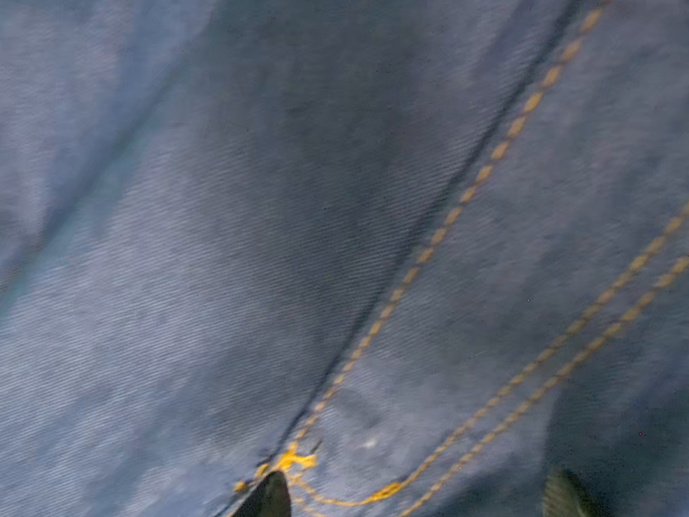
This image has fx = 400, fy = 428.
Check if the spot at pixel (667, 282) is closer to camera than the spot at pixel (103, 450). (Y/N) Y.
Out of the spot at pixel (619, 200) and the spot at pixel (390, 435), which is closer in? The spot at pixel (619, 200).
Which is more close to camera, the spot at pixel (162, 181) or the spot at pixel (674, 59)? The spot at pixel (674, 59).
Report the depth value at the spot at pixel (67, 176). Approximately 14.5 cm.
Calculate the distance from the spot at pixel (162, 181) to the spot at pixel (103, 450). Approximately 8.3 cm.
Length of the straight line joining the spot at pixel (390, 435) and the spot at pixel (674, 59)? Approximately 11.7 cm.
